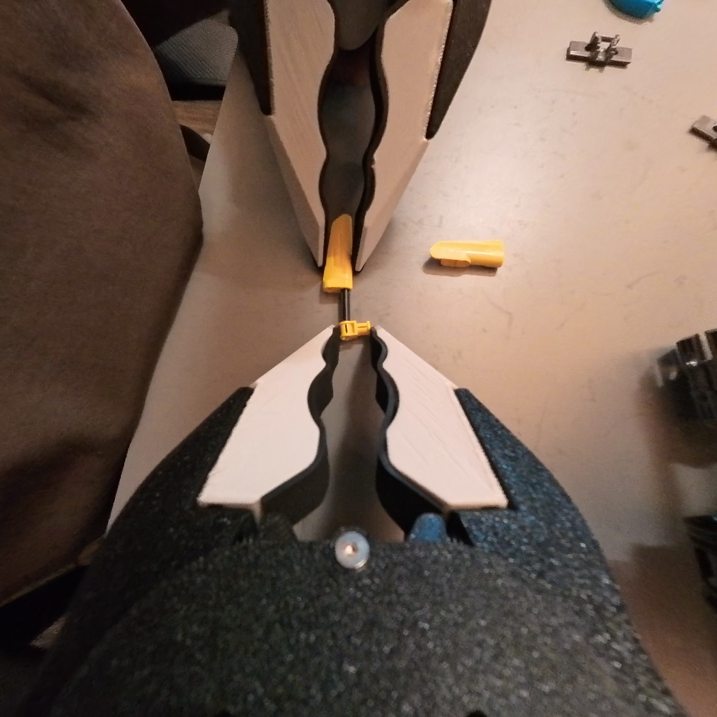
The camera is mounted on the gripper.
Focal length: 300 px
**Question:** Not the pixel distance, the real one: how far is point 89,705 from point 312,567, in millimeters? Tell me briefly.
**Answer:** The distance is about 30 millimeters.

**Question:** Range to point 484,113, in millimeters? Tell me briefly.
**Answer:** About 186 millimeters from the camera.

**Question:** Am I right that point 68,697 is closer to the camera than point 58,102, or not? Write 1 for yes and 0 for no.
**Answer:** 1

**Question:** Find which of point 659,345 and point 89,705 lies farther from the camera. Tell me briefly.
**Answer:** Point 659,345 is farther.

